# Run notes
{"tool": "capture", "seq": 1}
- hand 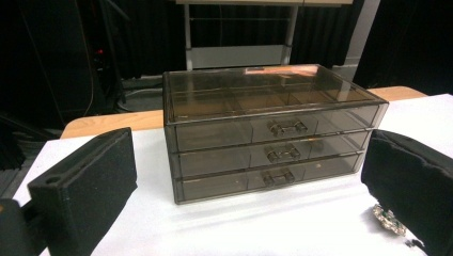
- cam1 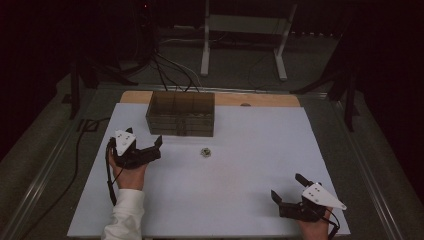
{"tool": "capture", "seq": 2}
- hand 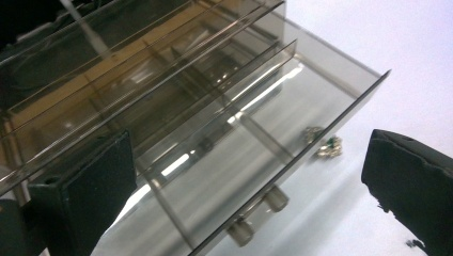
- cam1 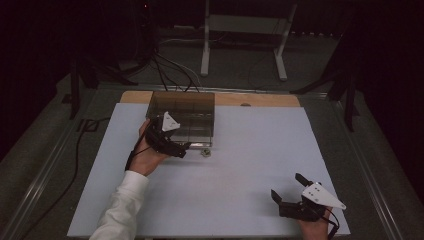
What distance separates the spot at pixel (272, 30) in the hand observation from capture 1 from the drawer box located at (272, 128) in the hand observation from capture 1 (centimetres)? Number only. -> 200.3
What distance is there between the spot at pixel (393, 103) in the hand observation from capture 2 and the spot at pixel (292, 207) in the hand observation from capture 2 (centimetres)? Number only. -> 14.9
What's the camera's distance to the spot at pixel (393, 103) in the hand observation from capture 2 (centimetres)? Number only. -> 23.1
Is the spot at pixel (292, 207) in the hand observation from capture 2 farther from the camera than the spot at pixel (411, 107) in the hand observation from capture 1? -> No.
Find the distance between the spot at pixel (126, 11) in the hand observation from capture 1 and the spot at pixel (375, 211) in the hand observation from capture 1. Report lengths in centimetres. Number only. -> 210.0
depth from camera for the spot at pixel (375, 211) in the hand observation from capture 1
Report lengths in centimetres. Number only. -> 24.1
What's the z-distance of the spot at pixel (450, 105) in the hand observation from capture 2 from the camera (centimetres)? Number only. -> 22.1
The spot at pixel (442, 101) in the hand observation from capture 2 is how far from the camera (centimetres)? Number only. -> 22.4
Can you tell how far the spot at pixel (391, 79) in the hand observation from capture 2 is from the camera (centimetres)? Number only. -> 24.6
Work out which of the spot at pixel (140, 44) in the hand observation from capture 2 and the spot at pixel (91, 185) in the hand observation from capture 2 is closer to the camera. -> spot at pixel (91, 185) in the hand observation from capture 2
